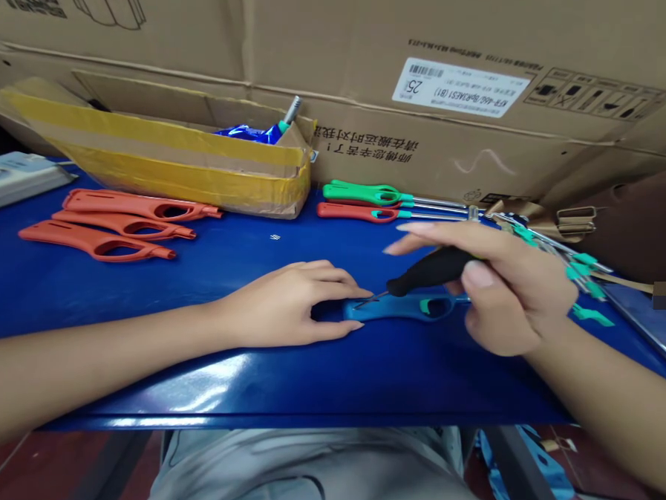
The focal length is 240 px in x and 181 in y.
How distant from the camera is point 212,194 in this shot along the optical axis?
28.8cm

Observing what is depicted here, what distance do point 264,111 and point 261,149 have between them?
0.113m

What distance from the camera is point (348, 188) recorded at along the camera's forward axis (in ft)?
1.243

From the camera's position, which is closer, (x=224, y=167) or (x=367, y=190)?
(x=224, y=167)

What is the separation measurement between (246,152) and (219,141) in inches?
1.01

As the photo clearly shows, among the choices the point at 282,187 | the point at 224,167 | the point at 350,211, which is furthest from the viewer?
the point at 350,211

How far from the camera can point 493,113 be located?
0.290 metres

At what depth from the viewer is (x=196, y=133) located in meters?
0.216

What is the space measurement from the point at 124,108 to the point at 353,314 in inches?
17.05

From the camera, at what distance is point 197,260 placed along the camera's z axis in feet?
0.910

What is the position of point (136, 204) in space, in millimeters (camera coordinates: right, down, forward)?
(-235, -72, 281)

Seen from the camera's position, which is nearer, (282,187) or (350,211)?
(282,187)

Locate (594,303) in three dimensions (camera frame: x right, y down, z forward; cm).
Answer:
(37.2, 10.0, 34.5)

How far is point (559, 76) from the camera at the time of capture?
25.3 centimetres

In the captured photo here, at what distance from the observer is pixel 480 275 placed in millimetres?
122

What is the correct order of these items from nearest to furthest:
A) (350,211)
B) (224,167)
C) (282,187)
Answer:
(224,167)
(282,187)
(350,211)

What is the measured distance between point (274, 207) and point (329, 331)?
0.672 ft

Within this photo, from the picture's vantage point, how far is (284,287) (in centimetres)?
19.9

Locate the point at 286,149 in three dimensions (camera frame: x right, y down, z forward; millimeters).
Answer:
(-45, -128, 225)

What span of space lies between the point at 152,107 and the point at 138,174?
0.121 m

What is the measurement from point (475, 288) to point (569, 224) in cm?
41.9

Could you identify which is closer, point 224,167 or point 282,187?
point 224,167

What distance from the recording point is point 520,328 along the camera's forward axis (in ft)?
0.402
